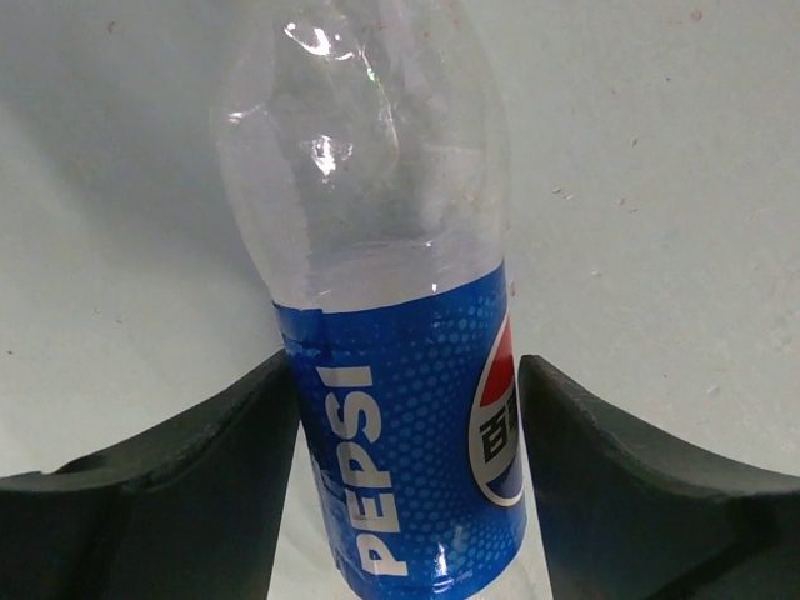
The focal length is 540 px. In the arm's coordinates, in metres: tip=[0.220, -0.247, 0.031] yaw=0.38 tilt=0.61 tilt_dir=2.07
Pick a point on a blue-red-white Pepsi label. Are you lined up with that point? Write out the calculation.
Blue-red-white Pepsi label: at (403, 368)
Spot straight below the gripper: (407, 364)
Gap right in the image ≈ 0.003 m
Gap up in the image ≈ 0.015 m
Image right, in the arm's axes = (cos(yaw), sin(yaw)) = (cos(0.38), sin(0.38)) = (0.929, 0.371)
Image up, in the arm's axes = (-sin(yaw), cos(yaw)) = (-0.371, 0.929)
Move = gap right × image right + gap up × image up = 0.003 × (0.929, 0.371) + 0.015 × (-0.371, 0.929) = (-0.003, 0.015) m
Goal = tip + move = (0.220, -0.247) + (-0.003, 0.015) = (0.217, -0.232) m
Distance to move = √((-0.003)² + 0.015²) = 0.015 m
Lined up (within 0.02 m)? 0.015 < 0.02, so yes
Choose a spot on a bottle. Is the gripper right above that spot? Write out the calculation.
Bottle: at (359, 118)
Spot straight below the gripper: (407, 364)
Gap right in the image ≈ -0.015 m
Gap up in the image ≈ 0.066 m
Image right, in the arm's axes = (cos(yaw), sin(yaw)) = (cos(0.38), sin(0.38)) = (0.929, 0.371)
Image up, in the arm's axes = (-sin(yaw), cos(yaw)) = (-0.371, 0.929)
Move = gap right × image right + gap up × image up = -0.015 × (0.929, 0.371) + 0.066 × (-0.371, 0.929) = (-0.038, 0.056) m
Goal = tip + move = (0.220, -0.247) + (-0.038, 0.056) = (0.182, -0.191) m
Distance to move = √((-0.038)² + 0.056²) = 0.068 m
Lined up (within 0.02 m)? 0.068 ≥ 0.02, so no
